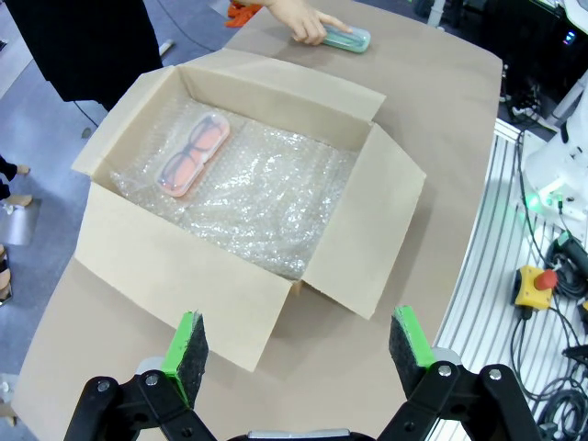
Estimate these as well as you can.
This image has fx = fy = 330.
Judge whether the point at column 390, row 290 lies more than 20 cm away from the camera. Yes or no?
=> yes
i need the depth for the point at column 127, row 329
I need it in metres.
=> about 0.458 m
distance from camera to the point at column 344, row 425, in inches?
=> about 16.0 in
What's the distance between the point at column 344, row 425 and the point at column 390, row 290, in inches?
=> about 8.2 in
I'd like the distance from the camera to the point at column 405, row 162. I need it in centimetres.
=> about 46.8 cm
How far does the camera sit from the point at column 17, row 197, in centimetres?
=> about 138.8 cm
